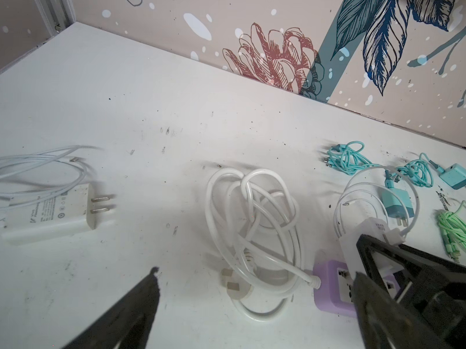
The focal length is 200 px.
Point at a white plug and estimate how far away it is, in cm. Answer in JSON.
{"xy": [62, 216], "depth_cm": 18.8}
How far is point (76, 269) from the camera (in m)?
0.19
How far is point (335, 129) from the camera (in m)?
0.46
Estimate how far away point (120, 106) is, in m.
0.31
